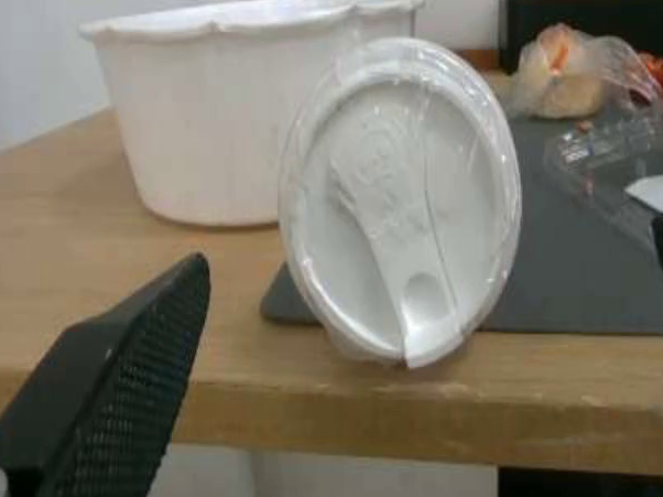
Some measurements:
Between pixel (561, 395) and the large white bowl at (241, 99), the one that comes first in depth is pixel (561, 395).
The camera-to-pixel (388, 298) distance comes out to 18 cm.
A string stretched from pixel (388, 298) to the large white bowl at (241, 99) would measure 15 cm.
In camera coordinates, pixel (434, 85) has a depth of 17 cm.
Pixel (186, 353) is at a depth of 11 cm.
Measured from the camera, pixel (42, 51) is 96 cm away.
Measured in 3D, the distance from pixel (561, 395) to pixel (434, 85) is 9 cm.
